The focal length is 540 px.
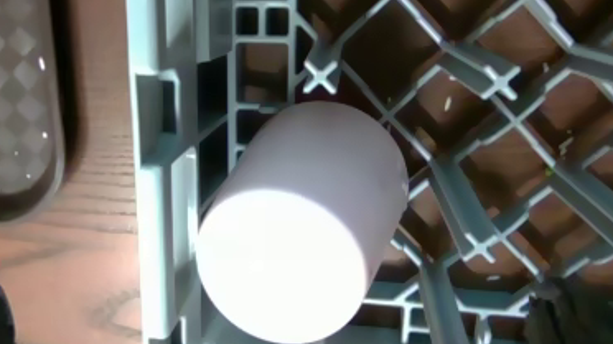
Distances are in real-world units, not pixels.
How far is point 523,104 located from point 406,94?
5.0cm

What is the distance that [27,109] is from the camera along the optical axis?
0.884 ft

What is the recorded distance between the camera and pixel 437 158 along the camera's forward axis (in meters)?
0.252

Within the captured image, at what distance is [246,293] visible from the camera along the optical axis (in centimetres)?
17.7

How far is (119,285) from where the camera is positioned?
0.986 feet

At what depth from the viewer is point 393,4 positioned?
23.7 centimetres

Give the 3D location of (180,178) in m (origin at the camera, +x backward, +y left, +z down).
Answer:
(-0.190, 0.045, 0.002)

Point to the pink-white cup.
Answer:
[299, 226]

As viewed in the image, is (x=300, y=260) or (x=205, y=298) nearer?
(x=300, y=260)

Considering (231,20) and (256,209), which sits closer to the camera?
(256,209)

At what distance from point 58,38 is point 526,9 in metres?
0.222

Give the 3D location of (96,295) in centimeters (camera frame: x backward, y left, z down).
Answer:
(-30.4, 12.1, 7.1)

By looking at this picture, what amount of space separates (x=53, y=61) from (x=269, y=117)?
0.114 metres

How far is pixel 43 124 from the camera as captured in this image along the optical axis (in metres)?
0.271

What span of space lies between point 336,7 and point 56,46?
0.143 m

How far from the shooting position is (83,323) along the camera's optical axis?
12.26 inches

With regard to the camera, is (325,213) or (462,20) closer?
(325,213)

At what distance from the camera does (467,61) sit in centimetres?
18.6

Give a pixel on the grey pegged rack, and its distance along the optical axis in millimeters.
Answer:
[562, 55], 239 millimeters
